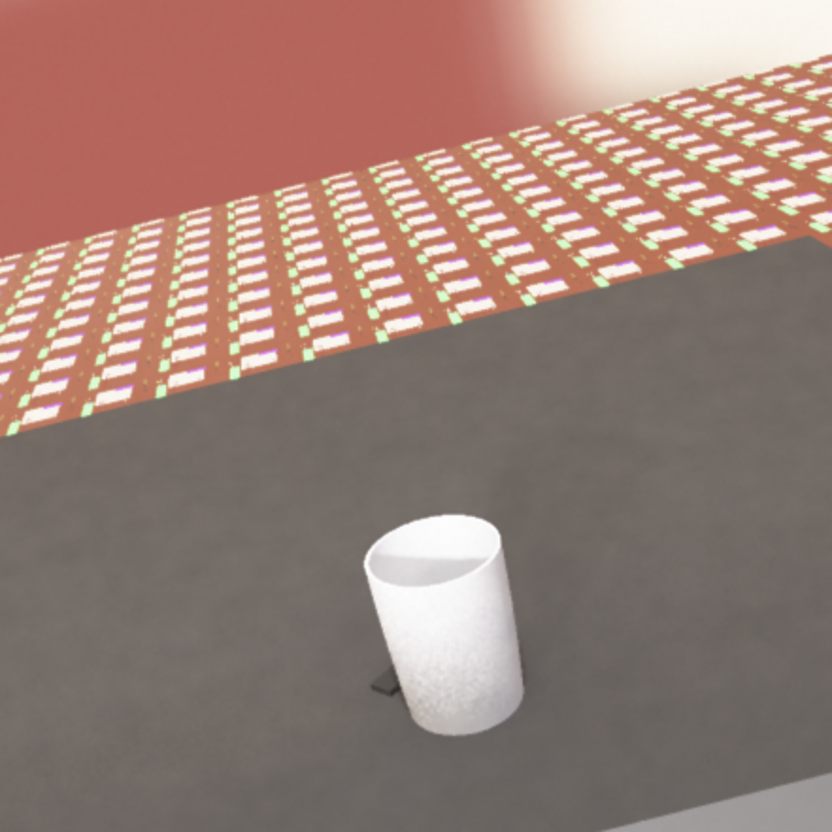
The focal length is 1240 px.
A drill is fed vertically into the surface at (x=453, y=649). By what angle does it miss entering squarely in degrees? 88 degrees
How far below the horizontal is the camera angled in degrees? 23 degrees
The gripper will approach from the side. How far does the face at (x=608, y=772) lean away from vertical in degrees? 90 degrees
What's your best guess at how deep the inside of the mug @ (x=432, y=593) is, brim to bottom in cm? 11.4 centimetres
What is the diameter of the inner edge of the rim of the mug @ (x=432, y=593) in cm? 8.6 centimetres
